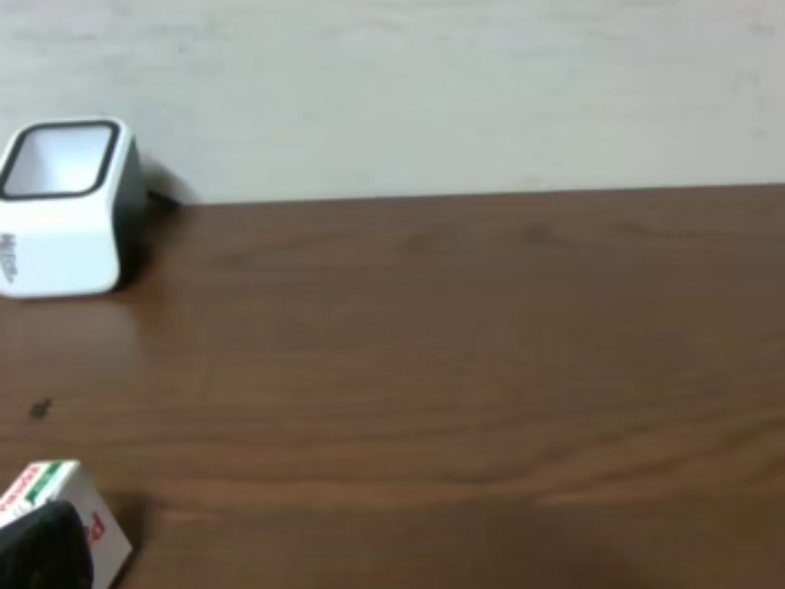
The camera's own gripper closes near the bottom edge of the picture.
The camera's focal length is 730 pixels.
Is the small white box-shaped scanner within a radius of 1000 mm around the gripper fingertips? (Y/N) Y
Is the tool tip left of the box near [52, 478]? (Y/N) N
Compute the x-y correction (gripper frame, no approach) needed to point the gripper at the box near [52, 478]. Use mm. left by 144 mm / down by 100 mm
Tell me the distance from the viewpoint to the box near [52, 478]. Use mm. ~266 mm
